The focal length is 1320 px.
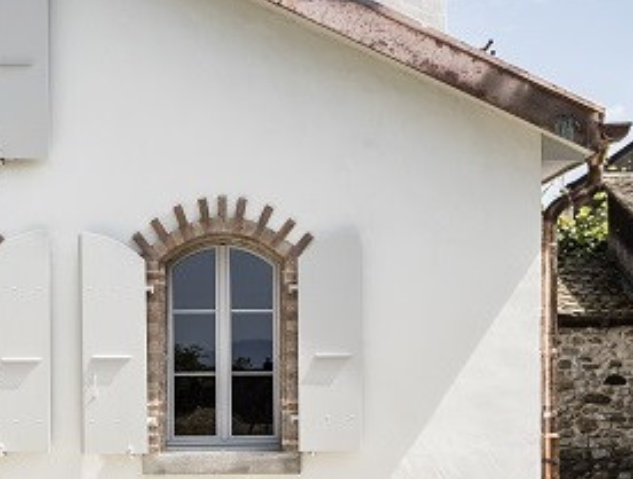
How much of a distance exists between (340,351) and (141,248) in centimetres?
144

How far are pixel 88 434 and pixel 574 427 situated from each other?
739 cm

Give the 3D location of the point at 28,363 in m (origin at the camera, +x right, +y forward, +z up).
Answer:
(-1.83, 8.48, -0.78)

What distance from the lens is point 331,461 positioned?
8.70 meters

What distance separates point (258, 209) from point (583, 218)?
9854 millimetres

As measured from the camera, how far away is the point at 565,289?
15291mm

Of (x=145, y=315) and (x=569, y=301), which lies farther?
(x=569, y=301)

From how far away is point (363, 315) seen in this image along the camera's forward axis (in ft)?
28.3

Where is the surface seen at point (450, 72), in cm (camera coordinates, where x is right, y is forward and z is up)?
(85, 826, 105)

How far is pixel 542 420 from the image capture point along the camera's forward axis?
8790mm

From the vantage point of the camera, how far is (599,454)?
14.5 metres

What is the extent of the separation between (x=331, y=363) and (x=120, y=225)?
1.62 metres

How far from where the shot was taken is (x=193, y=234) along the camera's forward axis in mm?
8548

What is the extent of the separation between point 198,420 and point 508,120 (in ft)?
9.36

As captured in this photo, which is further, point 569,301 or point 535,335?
point 569,301

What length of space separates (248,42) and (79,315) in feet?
6.82

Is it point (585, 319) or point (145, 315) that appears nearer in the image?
point (145, 315)

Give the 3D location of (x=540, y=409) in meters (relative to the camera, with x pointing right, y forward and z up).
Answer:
(1.46, 8.77, -1.10)

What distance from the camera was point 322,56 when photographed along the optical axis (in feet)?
28.1

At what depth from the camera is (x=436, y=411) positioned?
8.70 metres

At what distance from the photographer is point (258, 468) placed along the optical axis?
866 cm
